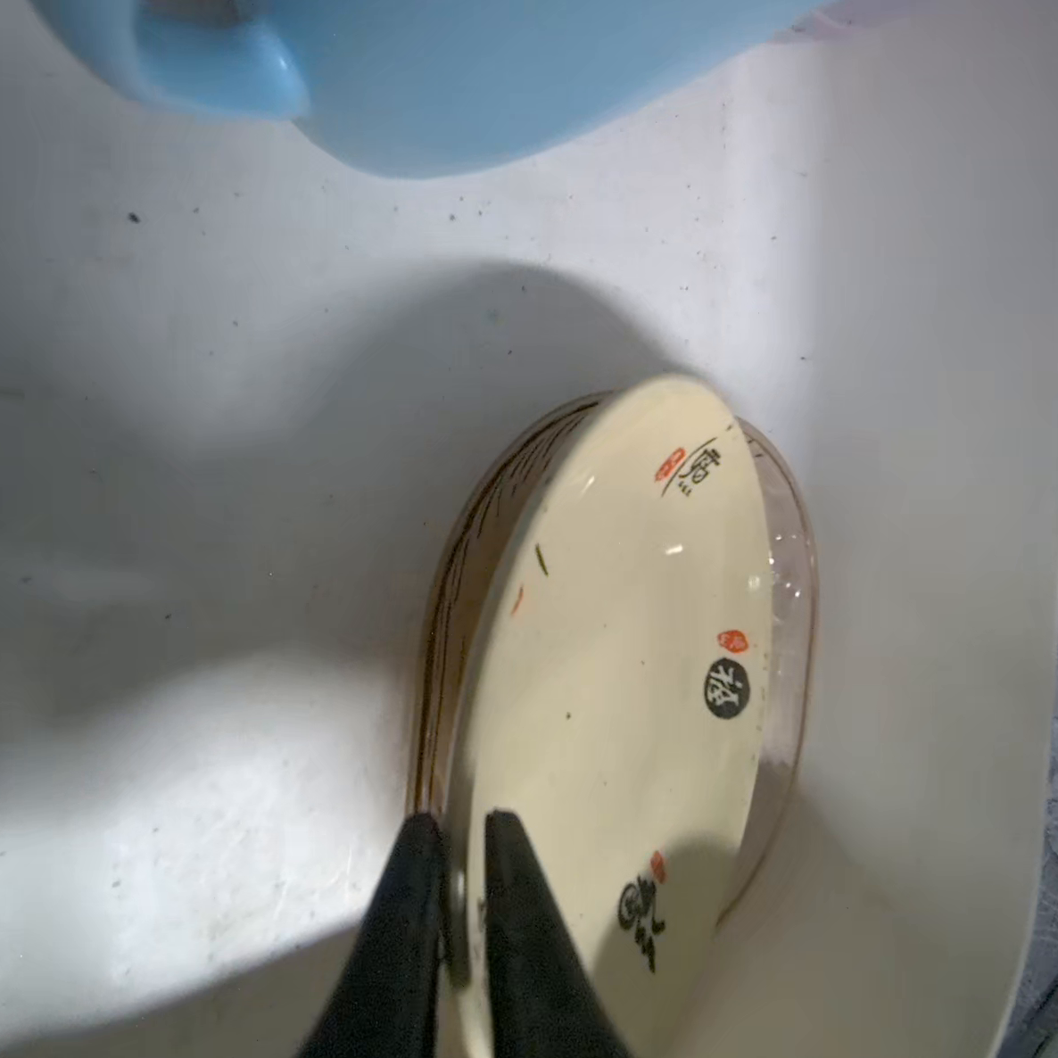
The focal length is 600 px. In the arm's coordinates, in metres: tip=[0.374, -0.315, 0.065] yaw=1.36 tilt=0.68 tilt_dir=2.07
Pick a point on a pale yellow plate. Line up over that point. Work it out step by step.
Pale yellow plate: at (624, 648)
Where the gripper would land: (462, 848)
Error right in the picture ~ 0.067 m
Error up in the picture ~ 0.013 m
Picture right, in the arm's axes = (cos(yaw), sin(yaw)) = (cos(1.36), sin(1.36)) = (0.209, 0.978)
Picture up, in the arm's axes = (-sin(yaw), cos(yaw)) = (-0.978, 0.209)
Move = error right * picture right + error up * picture up = 0.067 * (0.209, 0.978) + 0.013 * (-0.978, 0.209) = (0.001, 0.068) m
Target = tip + move = (0.374, -0.315) + (0.001, 0.068) = (0.375, -0.247) m
Distance to move = sqrt(0.001**2 + 0.068**2) = 0.068 m
Lined up before moving (within 0.02 m)? 0.068 >= 0.02, so no
